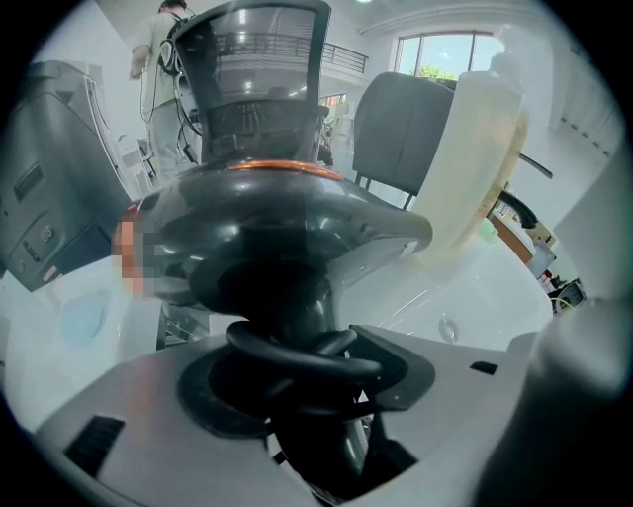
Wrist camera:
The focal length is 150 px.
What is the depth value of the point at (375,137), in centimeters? 44.6
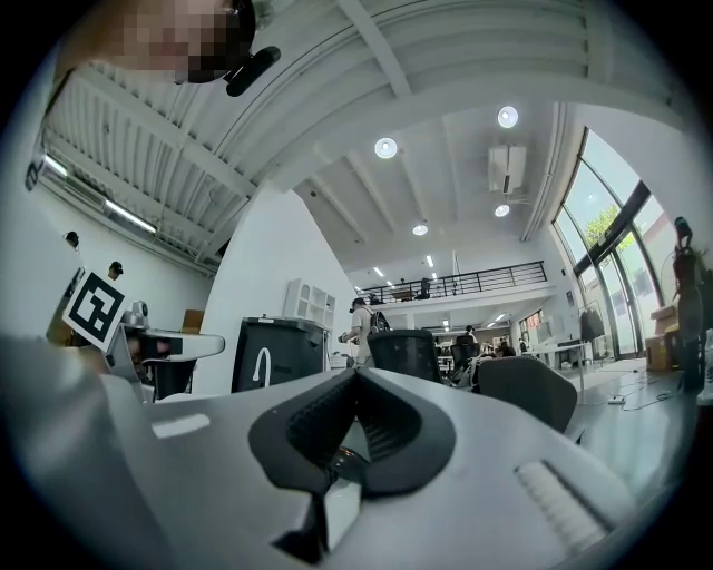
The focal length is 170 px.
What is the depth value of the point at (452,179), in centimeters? 433.7
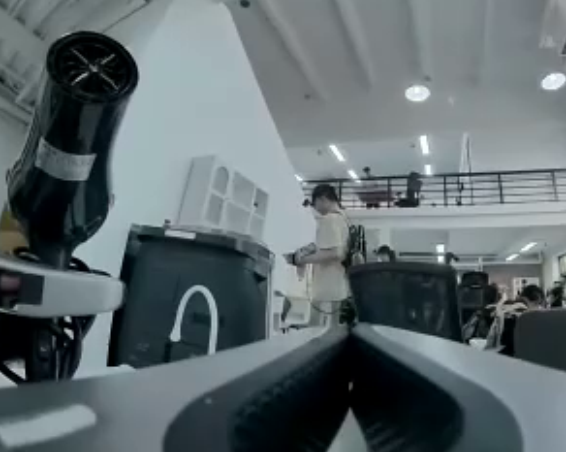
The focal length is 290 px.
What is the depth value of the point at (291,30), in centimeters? 516.4
